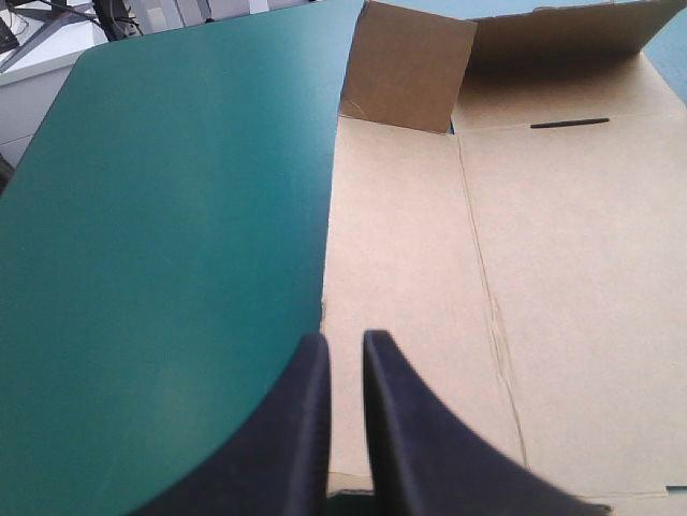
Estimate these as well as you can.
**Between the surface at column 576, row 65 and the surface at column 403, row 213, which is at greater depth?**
surface at column 576, row 65

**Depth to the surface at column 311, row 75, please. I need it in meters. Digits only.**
0.549

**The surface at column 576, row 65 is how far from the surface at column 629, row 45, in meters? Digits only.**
0.043

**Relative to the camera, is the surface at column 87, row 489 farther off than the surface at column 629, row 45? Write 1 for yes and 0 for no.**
0

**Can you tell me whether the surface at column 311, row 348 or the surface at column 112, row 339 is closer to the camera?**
surface at column 311, row 348

